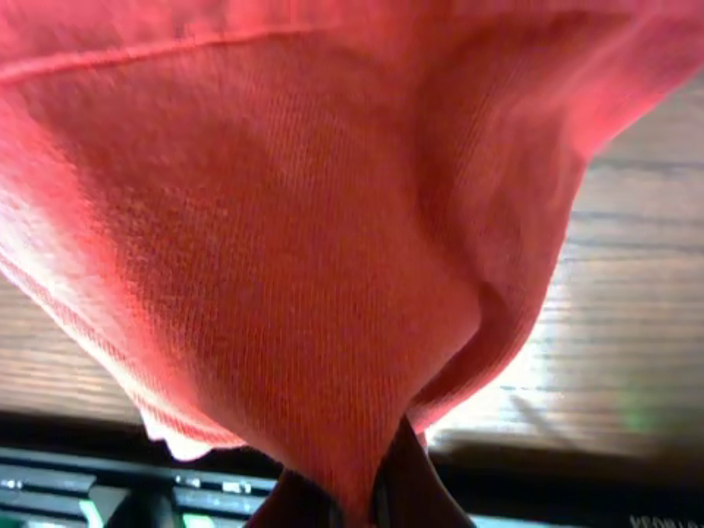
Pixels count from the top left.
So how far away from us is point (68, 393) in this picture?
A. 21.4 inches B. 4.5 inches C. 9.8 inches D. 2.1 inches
C
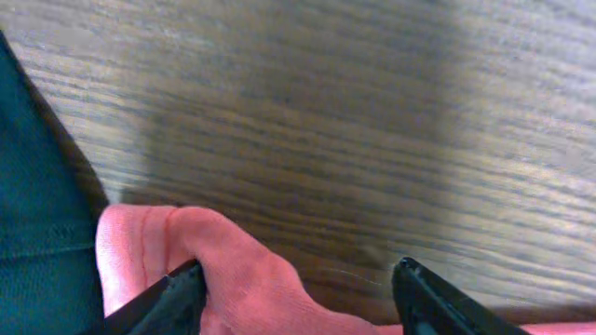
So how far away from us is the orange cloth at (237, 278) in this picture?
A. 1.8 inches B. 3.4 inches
B
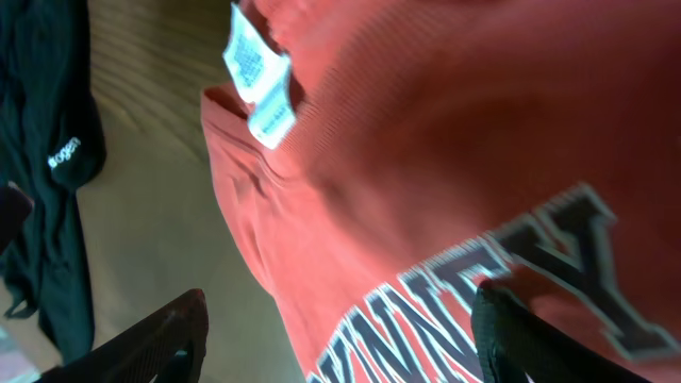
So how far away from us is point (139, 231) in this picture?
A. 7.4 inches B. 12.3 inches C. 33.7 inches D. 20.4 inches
B
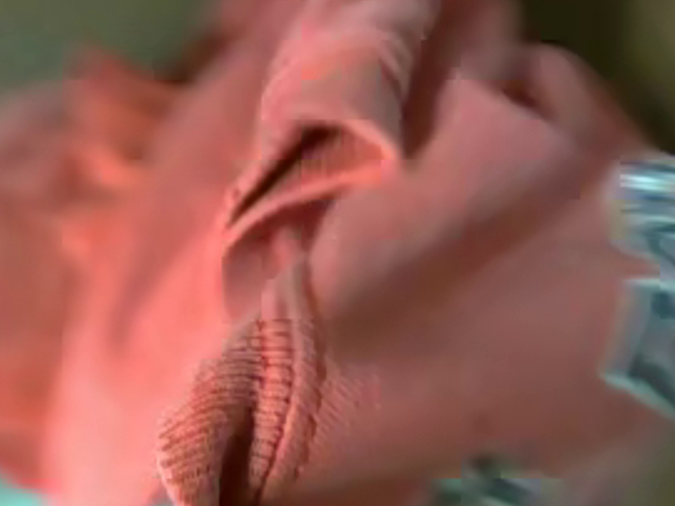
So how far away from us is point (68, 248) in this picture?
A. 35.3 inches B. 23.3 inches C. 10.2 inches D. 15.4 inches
C
